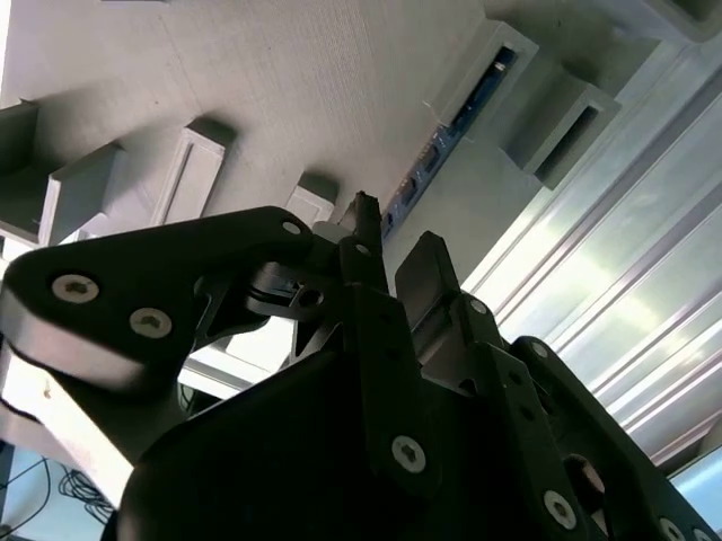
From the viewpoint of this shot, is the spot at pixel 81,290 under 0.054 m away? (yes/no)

No

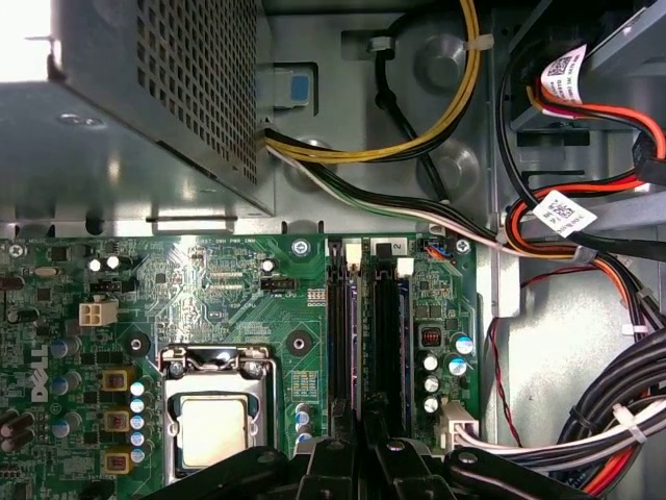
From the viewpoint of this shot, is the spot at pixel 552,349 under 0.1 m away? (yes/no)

No

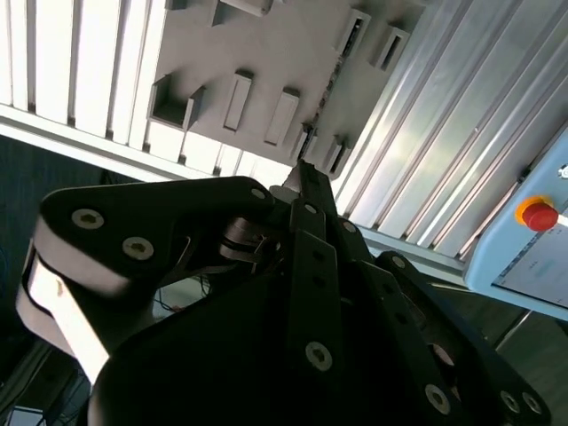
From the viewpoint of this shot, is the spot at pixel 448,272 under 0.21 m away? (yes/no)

No

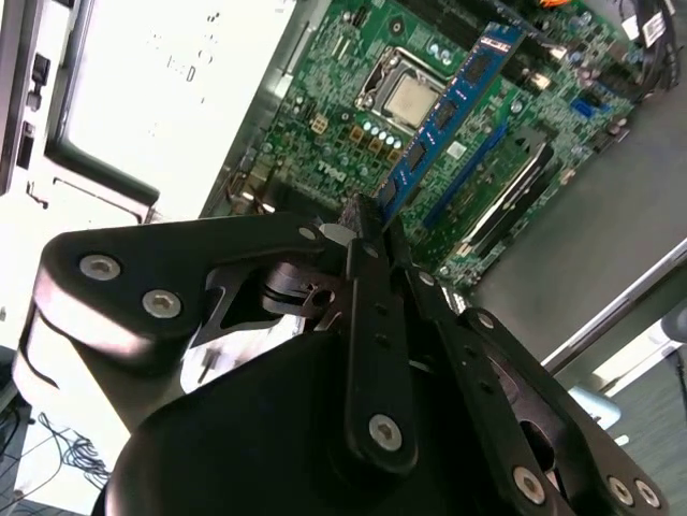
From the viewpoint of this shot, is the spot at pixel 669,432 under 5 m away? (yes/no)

Yes

